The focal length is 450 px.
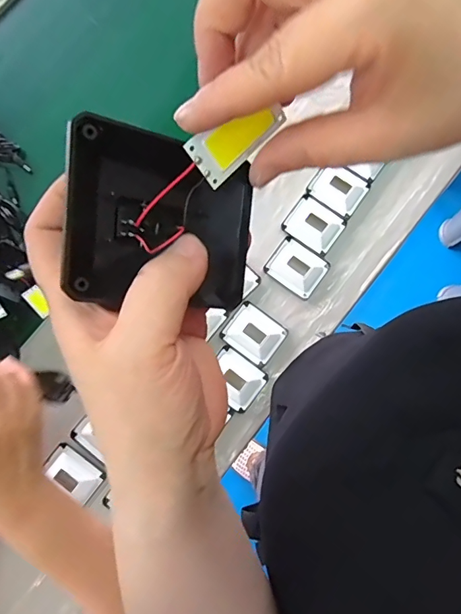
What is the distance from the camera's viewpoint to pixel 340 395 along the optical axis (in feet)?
0.924

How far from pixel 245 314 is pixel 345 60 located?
511mm

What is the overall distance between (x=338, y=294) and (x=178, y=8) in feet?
2.332

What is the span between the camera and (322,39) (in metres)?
0.142

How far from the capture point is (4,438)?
0.362 m

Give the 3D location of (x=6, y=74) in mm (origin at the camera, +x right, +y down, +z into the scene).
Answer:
(-387, -401, 824)

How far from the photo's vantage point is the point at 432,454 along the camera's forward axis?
0.670 ft

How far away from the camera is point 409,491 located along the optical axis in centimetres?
19.9

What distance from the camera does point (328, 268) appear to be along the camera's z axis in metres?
0.660

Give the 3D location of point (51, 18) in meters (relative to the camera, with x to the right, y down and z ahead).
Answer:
(-0.317, -0.510, 0.844)

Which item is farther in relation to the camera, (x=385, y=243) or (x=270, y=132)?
(x=385, y=243)

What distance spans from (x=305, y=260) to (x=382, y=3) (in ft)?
1.744

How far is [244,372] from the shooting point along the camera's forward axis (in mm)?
630

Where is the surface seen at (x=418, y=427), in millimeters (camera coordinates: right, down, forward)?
(96, 62, 220)

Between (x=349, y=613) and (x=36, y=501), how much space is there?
28.3cm

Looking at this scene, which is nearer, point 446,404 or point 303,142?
point 303,142

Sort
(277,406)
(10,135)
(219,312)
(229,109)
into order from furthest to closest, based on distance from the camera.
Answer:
(10,135), (219,312), (277,406), (229,109)

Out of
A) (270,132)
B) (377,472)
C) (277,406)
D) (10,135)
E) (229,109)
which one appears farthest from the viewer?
(10,135)

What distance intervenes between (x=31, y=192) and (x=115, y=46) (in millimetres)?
384

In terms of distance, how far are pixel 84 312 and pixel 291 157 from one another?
0.327ft

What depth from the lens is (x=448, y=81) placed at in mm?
146

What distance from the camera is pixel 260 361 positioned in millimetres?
633

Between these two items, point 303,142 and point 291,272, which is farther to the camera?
point 291,272
